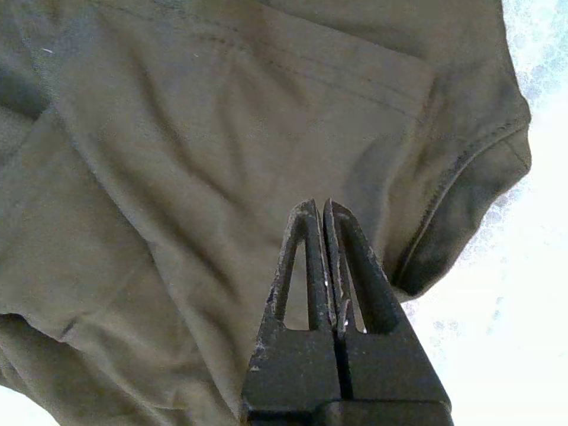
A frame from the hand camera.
- Find the distance between the spot at column 215, row 218 and the camera. Measure in centimeters. Round it.
- 18 centimeters
- Would you say the spot at column 26, row 354 lies more than 13 centimeters from where the camera is? Answer yes or no.
- yes
- Guess how far the cloth at pixel column 175, row 148 is from the lens. Measure in centimeters. Round it.
- 17 centimeters
- From where this photo was taken, how far away is the spot at column 84, row 296 in centimeters? Round it.
- 18 centimeters
- Camera distance of the spot at column 19, row 319 in centimeters? Round it.
- 18 centimeters
